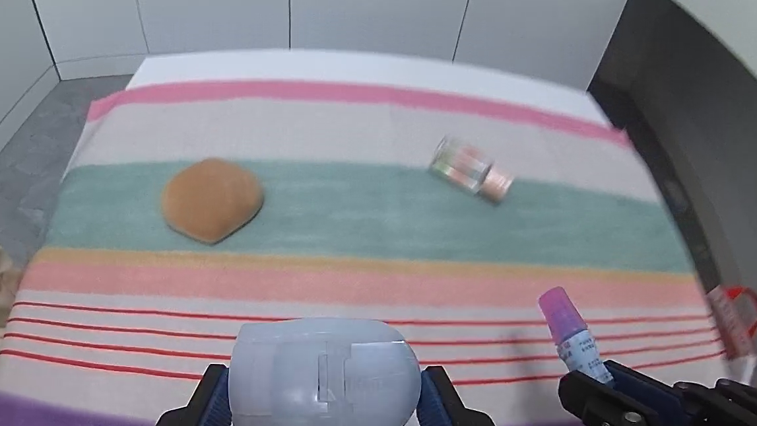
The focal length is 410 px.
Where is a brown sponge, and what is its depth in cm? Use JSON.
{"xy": [213, 197], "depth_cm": 25.5}
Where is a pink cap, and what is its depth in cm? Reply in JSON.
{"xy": [565, 322], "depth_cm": 16.9}
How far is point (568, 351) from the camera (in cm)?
16.2
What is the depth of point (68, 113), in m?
1.048
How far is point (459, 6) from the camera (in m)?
0.849
